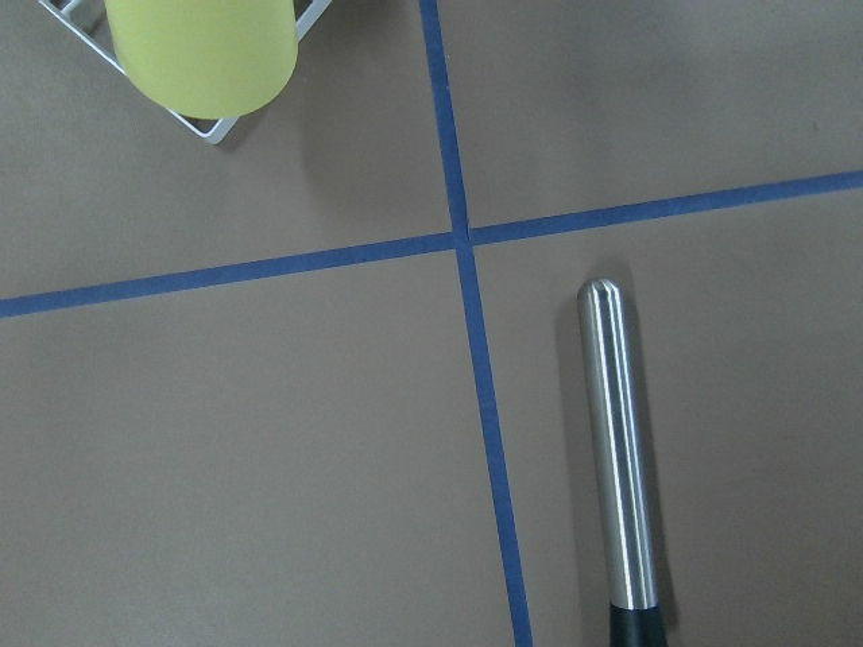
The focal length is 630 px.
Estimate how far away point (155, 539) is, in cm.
35.0
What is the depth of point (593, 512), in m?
0.35
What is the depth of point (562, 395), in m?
0.35
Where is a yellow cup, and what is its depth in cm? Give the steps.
Location: (211, 59)
Edge pixels: (119, 59), (295, 59)
Apparent size = 295 - 119 = 176 px
Physical size ≈ 6.9 cm
Depth = focal length * physical size / apparent size = 630 * 6.9 / 176 = 24.7 cm
